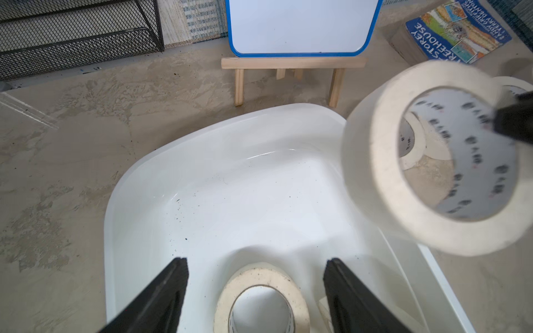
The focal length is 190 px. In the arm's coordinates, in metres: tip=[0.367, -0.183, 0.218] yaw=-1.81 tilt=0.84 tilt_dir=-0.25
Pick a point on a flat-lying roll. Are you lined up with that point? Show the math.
Flat-lying roll: pixel (259, 276)
Spot straight below the gripper: (257, 248)
Gap right in the image ≈ 0.002 m
Gap up in the image ≈ -0.029 m
Image right, in the arm's axes = (cos(yaw), sin(yaw)) = (cos(-1.81), sin(-1.81)) = (-0.237, -0.972)
Image up, in the arm's axes = (-sin(yaw), cos(yaw)) = (0.972, -0.237)
Move = gap right × image right + gap up × image up = 0.002 × (-0.237, -0.972) + (-0.029) × (0.972, -0.237) = (-0.029, 0.005) m
Goal = tip + move = (0.367, -0.183) + (-0.029, 0.005) = (0.338, -0.178) m
Length of the move = √((-0.029)² + 0.005²) = 0.029 m
Lined up (within 0.02 m)? 0.029 ≥ 0.02, so no
